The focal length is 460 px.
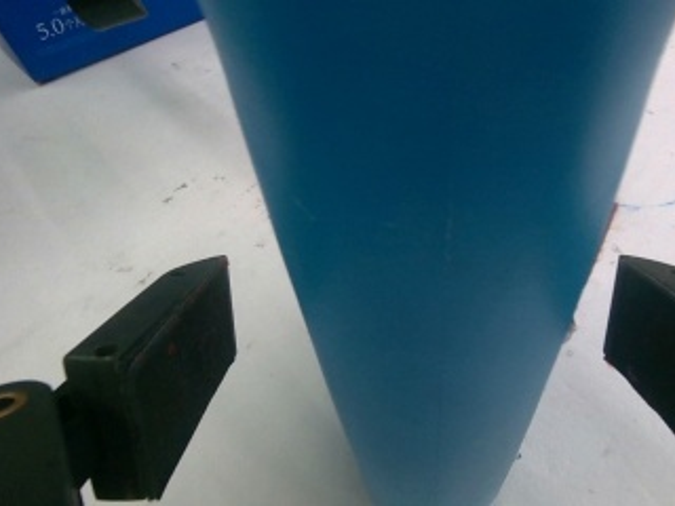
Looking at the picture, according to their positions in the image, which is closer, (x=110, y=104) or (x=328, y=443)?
(x=328, y=443)

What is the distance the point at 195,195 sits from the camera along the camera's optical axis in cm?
32.7

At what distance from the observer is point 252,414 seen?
223 millimetres

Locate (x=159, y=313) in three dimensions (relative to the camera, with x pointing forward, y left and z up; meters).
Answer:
(0.077, 0.029, -0.010)

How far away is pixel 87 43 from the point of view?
0.464 meters

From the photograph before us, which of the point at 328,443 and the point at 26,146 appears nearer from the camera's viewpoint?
the point at 328,443

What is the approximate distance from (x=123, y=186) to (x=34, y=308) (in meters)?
0.103

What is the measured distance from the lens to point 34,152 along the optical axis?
39.1cm

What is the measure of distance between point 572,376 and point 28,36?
517 mm

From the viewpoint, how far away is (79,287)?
0.957ft

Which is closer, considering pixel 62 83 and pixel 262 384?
pixel 262 384

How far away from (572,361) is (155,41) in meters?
0.486

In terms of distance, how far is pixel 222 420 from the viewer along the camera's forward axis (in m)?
0.224

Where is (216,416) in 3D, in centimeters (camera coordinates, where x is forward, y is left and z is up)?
(22.6, 5.7, -7.8)

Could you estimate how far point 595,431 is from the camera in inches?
7.75

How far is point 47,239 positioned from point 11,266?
0.085 feet

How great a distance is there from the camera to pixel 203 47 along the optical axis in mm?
458

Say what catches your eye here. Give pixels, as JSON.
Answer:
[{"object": "bottle", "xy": [439, 211]}]
